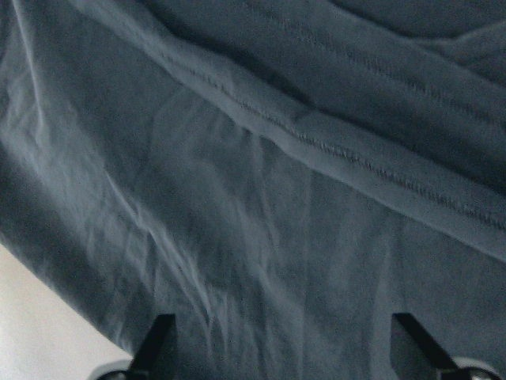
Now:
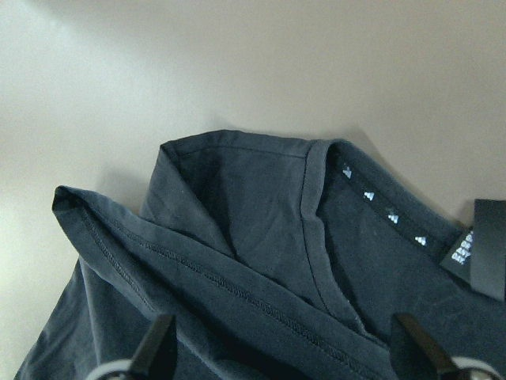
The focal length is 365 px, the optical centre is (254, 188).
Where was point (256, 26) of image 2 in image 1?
out of view
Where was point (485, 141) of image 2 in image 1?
out of view
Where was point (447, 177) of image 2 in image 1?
out of view
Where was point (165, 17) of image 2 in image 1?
out of view
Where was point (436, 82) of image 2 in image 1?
out of view
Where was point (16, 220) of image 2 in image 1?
out of view
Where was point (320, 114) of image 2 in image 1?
out of view
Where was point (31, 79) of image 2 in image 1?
out of view
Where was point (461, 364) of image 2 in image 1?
on the gripper
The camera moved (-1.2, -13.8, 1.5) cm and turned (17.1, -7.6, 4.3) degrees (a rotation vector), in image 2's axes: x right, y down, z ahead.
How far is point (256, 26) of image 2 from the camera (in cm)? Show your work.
Same point in image 1: out of view, so can't triangulate
Estimated depth ≈ 30.4 cm
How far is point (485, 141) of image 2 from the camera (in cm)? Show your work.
Same point in image 1: out of view, so can't triangulate
Estimated depth ≈ 21.7 cm
